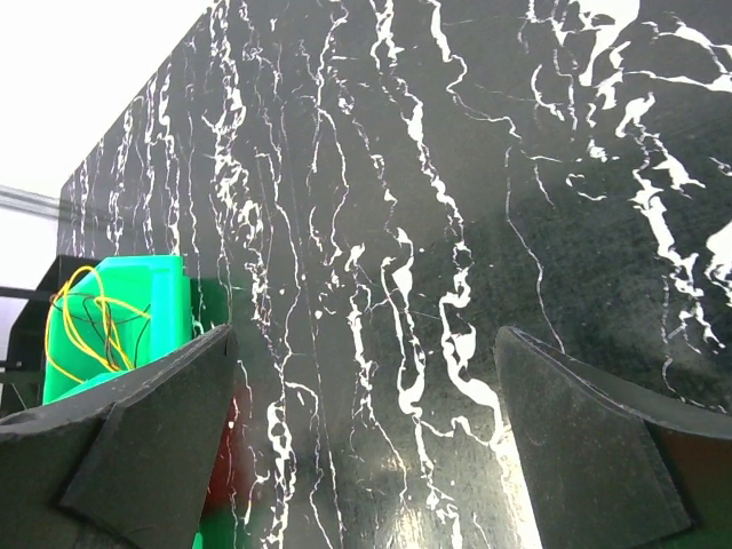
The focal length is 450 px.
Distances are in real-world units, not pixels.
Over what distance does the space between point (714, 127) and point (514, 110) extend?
0.10 m

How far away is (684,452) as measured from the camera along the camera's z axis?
2.36 inches

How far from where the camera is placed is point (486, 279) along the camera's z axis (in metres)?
0.26

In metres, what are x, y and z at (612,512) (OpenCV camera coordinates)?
(0.043, 0.041, 0.078)

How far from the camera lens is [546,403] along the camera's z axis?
107 millimetres

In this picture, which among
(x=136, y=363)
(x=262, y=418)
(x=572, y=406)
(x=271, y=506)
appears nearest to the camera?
(x=572, y=406)

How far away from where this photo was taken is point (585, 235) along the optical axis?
229 millimetres

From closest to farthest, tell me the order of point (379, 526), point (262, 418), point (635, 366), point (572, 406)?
point (572, 406) < point (635, 366) < point (379, 526) < point (262, 418)

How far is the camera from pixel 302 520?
318 mm

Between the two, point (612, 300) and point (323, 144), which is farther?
point (323, 144)

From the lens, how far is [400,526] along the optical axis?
268 millimetres

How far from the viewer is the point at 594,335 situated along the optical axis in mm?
218

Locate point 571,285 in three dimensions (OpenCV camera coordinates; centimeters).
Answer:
(10.3, 0.3, 22.9)

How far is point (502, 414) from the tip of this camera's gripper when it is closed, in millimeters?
128

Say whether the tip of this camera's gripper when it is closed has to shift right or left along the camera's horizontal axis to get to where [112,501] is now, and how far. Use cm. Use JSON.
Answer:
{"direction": "left", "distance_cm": 4.3}

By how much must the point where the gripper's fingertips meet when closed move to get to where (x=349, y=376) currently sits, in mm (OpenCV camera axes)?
(-13, 48, 163)

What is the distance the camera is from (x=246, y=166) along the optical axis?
43.7 cm

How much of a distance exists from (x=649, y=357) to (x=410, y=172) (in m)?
0.18

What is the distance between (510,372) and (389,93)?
260mm

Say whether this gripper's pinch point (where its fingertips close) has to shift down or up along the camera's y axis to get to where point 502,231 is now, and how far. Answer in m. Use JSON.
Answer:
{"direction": "up", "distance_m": 0.047}

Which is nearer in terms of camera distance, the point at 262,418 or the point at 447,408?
the point at 447,408

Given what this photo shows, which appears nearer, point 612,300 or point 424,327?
point 612,300

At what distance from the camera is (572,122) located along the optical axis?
0.24 metres

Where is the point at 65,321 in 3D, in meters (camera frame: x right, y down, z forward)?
(-0.318, 0.044, 0.462)

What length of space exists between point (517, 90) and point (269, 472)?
32.2cm

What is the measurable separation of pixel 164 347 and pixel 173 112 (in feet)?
1.07

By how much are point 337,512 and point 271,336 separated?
14.4 centimetres
